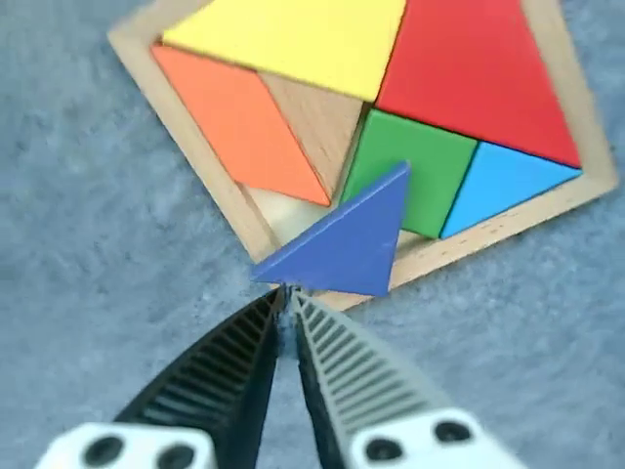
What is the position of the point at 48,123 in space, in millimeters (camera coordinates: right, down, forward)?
(-92, -39, 154)

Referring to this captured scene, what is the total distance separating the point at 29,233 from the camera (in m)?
0.168

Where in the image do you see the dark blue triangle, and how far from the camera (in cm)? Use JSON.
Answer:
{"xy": [347, 245], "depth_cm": 14.3}

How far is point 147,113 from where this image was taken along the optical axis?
0.496ft

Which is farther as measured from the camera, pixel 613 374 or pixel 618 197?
pixel 613 374

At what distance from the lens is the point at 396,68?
0.132 meters

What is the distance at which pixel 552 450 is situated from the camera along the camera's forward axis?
18.8cm

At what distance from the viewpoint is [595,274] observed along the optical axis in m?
0.160

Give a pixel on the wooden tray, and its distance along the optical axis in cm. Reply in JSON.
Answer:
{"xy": [190, 147], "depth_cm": 14.6}

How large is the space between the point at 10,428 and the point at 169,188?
5.65 inches

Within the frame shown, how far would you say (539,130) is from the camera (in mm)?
136

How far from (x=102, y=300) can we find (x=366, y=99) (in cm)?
12.7

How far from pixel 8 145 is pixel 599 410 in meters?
0.249

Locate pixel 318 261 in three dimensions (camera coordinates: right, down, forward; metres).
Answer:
(0.002, 0.009, 0.145)

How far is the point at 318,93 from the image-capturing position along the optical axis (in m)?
0.136

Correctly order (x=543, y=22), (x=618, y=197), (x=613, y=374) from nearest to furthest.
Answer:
(x=543, y=22)
(x=618, y=197)
(x=613, y=374)

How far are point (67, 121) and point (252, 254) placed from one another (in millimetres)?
79

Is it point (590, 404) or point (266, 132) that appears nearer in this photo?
point (266, 132)

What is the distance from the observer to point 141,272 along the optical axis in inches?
6.72

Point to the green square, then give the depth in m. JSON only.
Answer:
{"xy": [415, 176], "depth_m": 0.143}
